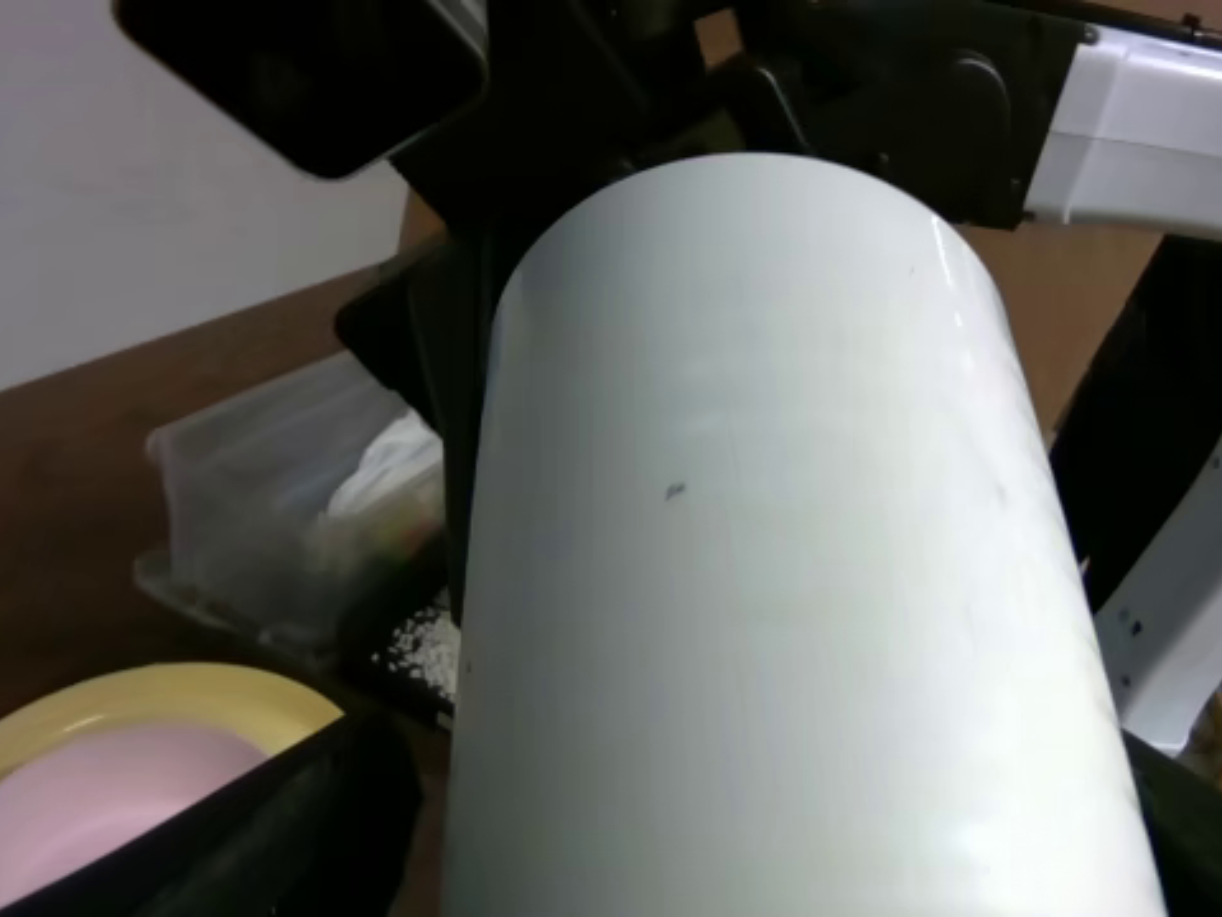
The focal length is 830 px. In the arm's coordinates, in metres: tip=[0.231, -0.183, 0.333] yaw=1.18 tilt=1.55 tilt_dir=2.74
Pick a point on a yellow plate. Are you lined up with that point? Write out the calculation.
Yellow plate: at (235, 699)
Spot straight below the gripper: (723, 752)
Gap right in the picture ~ -0.171 m
Gap up in the picture ~ 0.263 m
Picture right, in the arm's axes = (cos(yaw), sin(yaw)) = (cos(1.18), sin(1.18)) = (0.381, 0.925)
Picture up, in the arm's axes = (-sin(yaw), cos(yaw)) = (-0.925, 0.381)
Move = gap right * picture right + gap up * picture up = -0.171 * (0.381, 0.925) + 0.263 * (-0.925, 0.381) = (-0.308, -0.058) m
Goal = tip + move = (0.231, -0.183) + (-0.308, -0.058) = (-0.077, -0.241) m
Distance to move = sqrt((-0.308)**2 + (-0.058)**2) = 0.313 m
Lined up (within 0.02 m)? 0.313 >= 0.02, so no
